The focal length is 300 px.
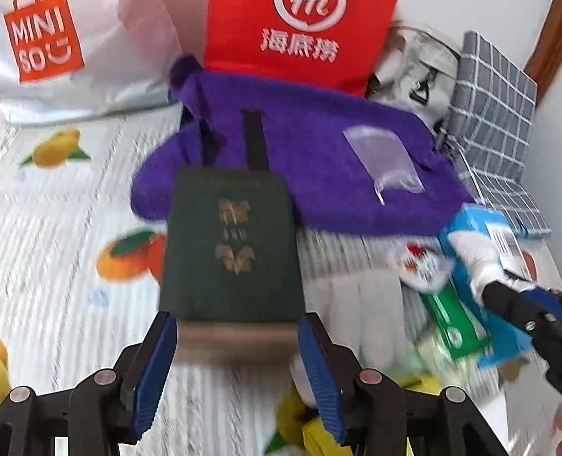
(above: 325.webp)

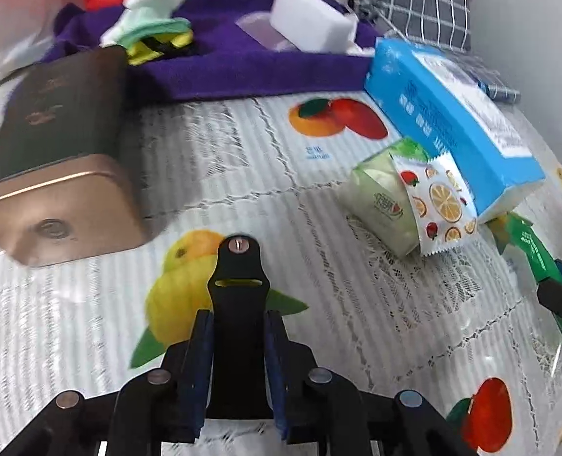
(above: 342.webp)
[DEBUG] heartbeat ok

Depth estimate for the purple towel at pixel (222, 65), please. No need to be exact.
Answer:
19 centimeters
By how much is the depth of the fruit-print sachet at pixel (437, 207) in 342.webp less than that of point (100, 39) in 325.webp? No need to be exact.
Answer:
4 centimeters
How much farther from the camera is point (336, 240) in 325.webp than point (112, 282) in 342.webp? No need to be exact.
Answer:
14 centimeters
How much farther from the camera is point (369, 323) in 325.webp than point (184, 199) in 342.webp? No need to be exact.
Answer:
3 centimeters
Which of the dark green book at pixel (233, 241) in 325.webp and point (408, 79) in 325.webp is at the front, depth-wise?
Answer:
the dark green book at pixel (233, 241) in 325.webp
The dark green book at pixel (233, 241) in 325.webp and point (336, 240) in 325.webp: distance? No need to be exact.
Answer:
13 centimeters
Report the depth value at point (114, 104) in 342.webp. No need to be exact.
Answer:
12 centimeters
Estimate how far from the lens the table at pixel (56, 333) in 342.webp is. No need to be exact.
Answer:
11 centimeters
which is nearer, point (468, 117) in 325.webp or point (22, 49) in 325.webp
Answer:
point (22, 49) in 325.webp
